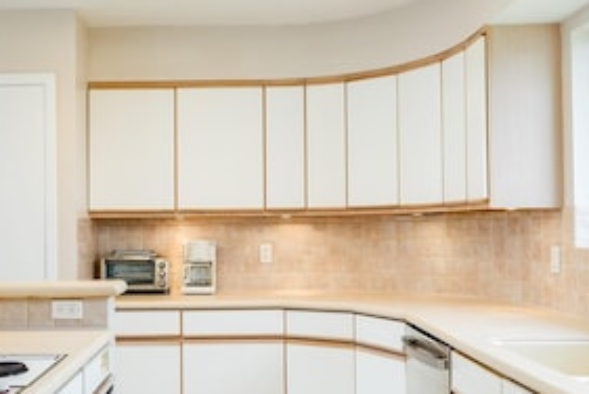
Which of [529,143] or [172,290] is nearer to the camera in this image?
[529,143]

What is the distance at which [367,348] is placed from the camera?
3.04m

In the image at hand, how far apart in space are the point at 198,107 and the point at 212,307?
3.79 ft

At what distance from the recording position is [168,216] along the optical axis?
3583 millimetres

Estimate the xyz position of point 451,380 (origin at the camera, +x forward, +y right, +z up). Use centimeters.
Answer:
(228, 54, -65)

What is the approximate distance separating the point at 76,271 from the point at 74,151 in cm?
64

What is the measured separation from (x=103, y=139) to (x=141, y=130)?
0.22 metres

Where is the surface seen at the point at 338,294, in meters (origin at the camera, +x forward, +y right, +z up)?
(3.69, 0.23, -0.57)

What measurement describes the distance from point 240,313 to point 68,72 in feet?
5.18

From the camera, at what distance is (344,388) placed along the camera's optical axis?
124 inches

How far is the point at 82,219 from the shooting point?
3.37m

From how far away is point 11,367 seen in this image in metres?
1.61

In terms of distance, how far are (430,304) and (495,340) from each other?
100 centimetres

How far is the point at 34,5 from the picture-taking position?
3193 mm

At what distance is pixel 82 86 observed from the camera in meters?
3.43

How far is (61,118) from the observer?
3.25m

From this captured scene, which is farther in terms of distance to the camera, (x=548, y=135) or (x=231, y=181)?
(x=231, y=181)

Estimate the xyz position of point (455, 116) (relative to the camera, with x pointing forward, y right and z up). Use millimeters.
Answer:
(3141, 740, 377)

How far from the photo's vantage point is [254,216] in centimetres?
369

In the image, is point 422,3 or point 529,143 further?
point 422,3

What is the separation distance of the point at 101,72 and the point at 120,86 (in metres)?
0.16
